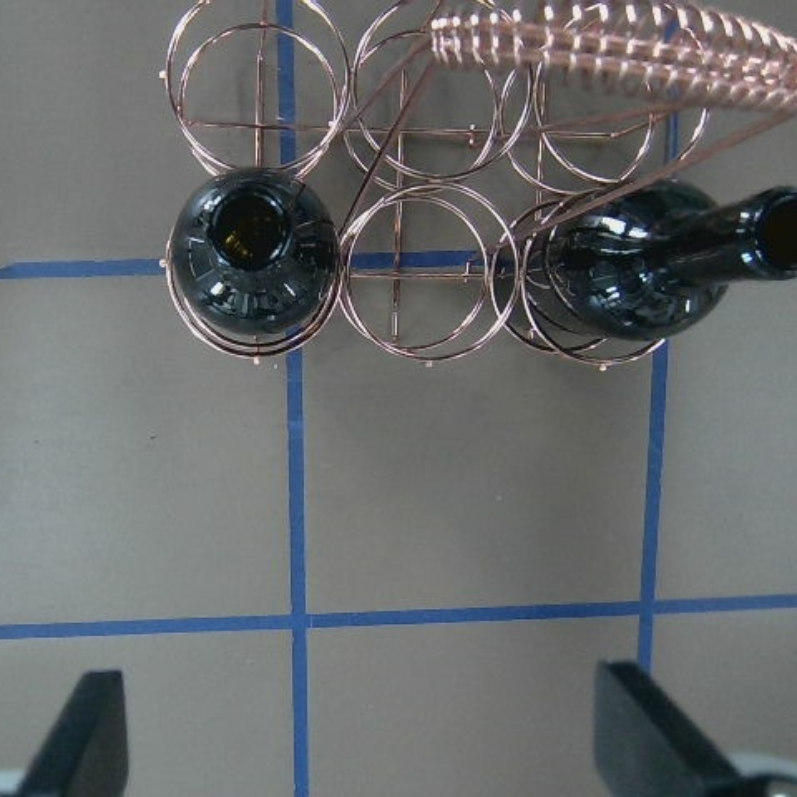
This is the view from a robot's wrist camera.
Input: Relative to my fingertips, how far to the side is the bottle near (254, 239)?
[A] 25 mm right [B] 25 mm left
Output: B
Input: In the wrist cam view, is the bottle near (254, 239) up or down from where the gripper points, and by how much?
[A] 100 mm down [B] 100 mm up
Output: B
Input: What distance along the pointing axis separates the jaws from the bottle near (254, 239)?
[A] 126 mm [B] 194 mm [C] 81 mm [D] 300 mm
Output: C
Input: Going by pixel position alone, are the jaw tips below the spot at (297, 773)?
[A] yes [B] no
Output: B
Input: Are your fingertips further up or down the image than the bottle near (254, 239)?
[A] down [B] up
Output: A
